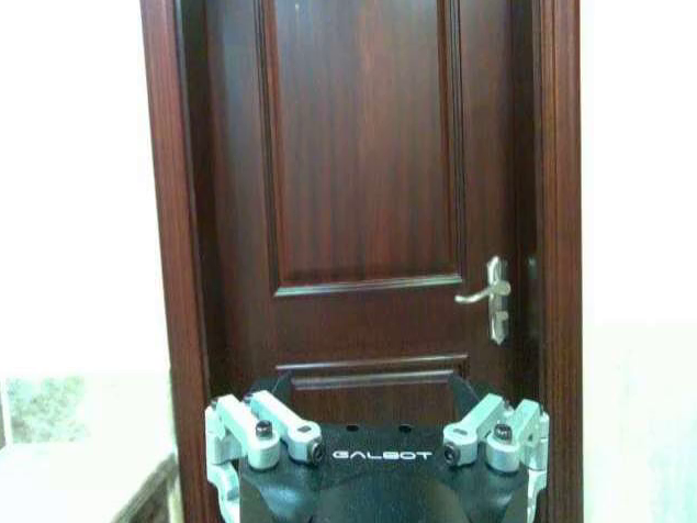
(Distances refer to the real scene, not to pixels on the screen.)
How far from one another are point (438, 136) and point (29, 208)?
881 millimetres

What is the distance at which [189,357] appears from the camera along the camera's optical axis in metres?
0.73

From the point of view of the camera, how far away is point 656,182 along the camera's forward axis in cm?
66.5

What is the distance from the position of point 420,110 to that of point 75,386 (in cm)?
85.9

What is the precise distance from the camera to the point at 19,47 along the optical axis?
75.1 cm

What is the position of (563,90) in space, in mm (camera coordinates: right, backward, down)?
(399, -654, -237)

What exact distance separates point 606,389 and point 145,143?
1.00m

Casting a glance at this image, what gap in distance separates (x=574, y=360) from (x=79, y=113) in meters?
1.06

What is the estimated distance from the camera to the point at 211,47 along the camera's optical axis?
2.632 feet

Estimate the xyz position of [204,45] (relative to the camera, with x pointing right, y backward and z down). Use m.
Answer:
(-0.316, -0.792, -0.357)

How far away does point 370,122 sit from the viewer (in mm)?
796

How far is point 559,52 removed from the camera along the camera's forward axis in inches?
25.67

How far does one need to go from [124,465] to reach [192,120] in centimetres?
52.6

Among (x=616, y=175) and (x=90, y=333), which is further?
(x=90, y=333)

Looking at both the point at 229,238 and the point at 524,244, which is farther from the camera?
the point at 229,238

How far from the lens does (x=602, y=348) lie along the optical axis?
0.68 metres

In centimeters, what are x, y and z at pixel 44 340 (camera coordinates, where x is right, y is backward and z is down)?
(-64.7, -76.6, 12.6)

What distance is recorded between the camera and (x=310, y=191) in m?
0.81

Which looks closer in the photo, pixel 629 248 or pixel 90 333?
pixel 629 248

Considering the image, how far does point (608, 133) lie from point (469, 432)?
734 millimetres

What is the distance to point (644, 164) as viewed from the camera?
0.67 meters
